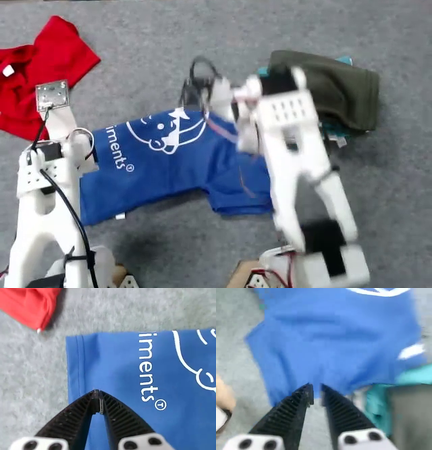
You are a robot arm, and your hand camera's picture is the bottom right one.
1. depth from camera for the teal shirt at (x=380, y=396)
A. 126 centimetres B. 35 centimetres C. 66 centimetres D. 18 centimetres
D
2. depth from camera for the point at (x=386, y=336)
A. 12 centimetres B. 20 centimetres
B
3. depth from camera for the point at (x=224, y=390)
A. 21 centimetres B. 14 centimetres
A
